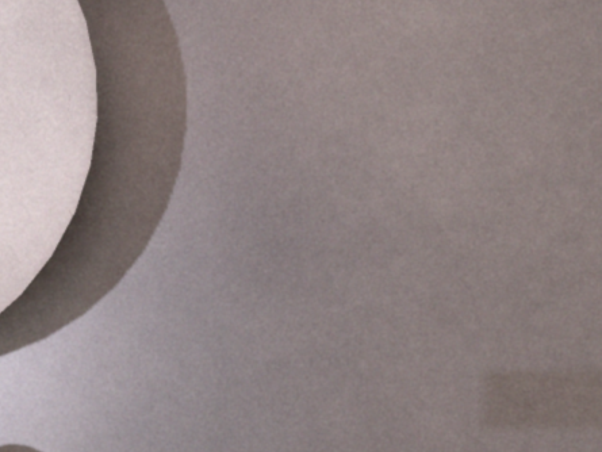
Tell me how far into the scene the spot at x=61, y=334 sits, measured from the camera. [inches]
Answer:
Depth: 7.9 in.
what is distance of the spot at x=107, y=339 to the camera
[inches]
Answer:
Approximately 8.0 in.
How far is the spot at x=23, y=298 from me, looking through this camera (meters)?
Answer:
0.201 m, roughly.
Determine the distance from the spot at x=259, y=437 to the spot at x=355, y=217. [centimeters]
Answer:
Around 7.4 cm.
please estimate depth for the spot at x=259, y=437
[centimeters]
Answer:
It's roughly 20.8 cm from the lens.
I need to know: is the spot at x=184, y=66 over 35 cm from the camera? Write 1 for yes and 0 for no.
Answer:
0
